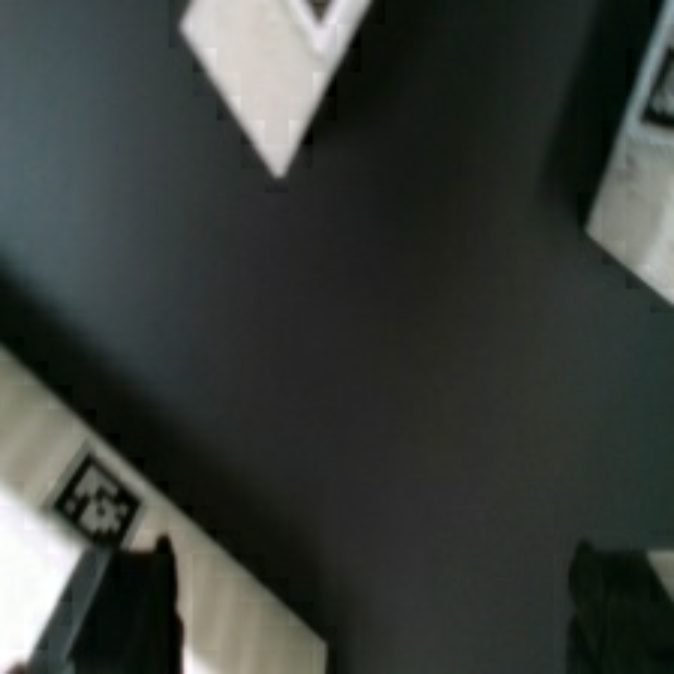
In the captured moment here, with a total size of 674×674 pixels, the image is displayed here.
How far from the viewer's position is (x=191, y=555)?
0.536ft

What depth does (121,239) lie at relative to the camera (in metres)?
0.15

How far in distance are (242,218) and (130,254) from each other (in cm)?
3.7

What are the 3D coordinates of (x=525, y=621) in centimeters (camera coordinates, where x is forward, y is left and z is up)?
(17.2, -6.6, -5.9)

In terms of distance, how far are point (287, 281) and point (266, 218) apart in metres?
0.01

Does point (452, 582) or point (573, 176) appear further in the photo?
point (452, 582)

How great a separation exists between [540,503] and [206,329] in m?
0.12

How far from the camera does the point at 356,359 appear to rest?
157mm

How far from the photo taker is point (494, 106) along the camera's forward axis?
0.464ft

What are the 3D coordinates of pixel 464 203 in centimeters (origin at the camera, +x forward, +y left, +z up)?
(14.7, -3.8, 2.2)

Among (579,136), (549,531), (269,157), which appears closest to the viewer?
(269,157)

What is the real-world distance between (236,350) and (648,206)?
11.9 centimetres

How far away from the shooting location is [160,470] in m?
0.17

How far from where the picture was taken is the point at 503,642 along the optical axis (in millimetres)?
174

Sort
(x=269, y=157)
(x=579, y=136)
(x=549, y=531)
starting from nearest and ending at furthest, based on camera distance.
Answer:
(x=269, y=157)
(x=579, y=136)
(x=549, y=531)

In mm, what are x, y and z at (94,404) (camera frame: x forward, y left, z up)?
(163, 84, -14)

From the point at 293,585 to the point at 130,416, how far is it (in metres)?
0.07

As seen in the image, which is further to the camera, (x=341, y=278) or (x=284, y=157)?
(x=341, y=278)

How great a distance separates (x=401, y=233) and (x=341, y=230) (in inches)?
0.74

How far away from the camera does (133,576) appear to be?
76mm

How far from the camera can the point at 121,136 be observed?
0.482ft

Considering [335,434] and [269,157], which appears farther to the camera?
[335,434]

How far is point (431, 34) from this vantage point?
13.9cm
